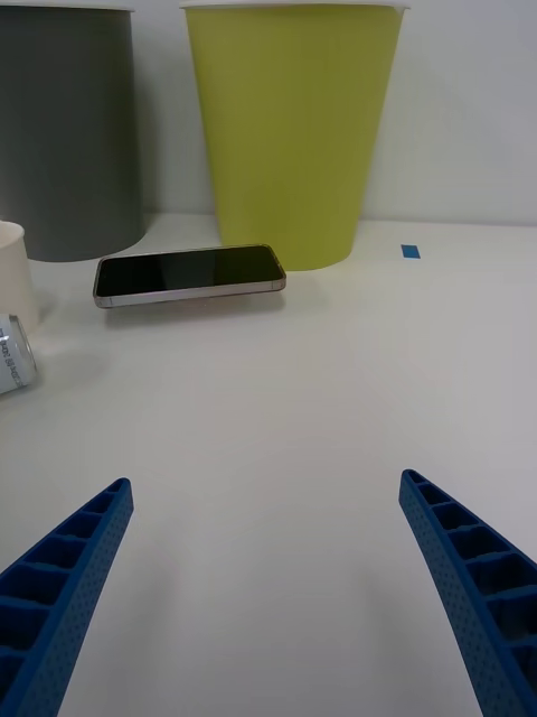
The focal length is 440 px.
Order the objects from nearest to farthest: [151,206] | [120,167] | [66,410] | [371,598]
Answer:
[371,598], [66,410], [120,167], [151,206]

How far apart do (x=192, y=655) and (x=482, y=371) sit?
275 millimetres

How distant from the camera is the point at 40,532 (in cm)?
22.7

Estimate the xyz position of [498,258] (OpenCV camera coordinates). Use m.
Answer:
(0.267, -0.117, 0.502)

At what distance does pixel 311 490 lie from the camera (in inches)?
9.83

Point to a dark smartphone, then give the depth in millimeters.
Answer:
[188,275], 382 millimeters

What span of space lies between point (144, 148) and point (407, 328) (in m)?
0.426

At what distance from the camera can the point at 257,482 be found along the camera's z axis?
0.833ft

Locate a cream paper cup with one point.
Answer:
(12, 279)

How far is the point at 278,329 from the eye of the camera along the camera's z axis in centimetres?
38.1

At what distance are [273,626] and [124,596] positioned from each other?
0.230 ft

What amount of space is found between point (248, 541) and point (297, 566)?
2.7 centimetres

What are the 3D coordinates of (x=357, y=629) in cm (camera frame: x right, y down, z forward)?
(4.0, 11.8, 19.1)

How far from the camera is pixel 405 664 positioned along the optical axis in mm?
180

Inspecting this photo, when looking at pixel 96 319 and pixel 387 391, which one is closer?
pixel 387 391

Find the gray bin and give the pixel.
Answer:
(67,134)

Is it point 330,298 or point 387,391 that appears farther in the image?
point 330,298

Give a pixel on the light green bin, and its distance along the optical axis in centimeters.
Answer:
(293, 122), 37.6 centimeters

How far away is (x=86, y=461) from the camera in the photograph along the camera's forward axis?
26.5cm

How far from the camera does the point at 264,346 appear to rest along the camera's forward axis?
1.184 feet

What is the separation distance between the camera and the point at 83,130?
420mm
